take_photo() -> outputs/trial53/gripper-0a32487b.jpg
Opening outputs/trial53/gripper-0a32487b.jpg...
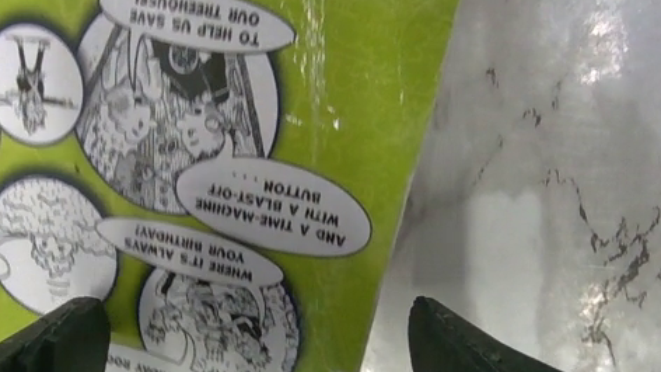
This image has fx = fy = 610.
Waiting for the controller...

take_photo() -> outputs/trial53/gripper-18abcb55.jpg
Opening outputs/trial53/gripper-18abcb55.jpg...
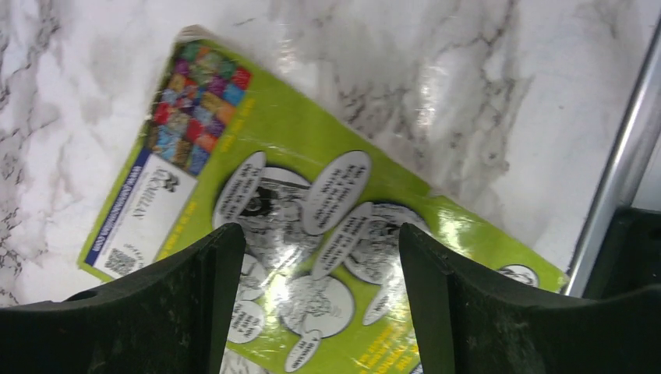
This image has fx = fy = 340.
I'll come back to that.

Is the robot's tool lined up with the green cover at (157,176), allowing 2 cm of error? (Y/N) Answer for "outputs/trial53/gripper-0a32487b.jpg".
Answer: N.
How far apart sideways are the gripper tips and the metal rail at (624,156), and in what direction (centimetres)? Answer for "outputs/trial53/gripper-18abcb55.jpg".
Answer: 15.5 cm to the right.
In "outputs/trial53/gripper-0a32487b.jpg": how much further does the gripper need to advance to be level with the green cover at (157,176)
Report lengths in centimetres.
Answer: 1.7 cm.
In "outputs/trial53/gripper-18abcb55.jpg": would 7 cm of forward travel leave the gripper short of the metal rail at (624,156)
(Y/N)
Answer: N.
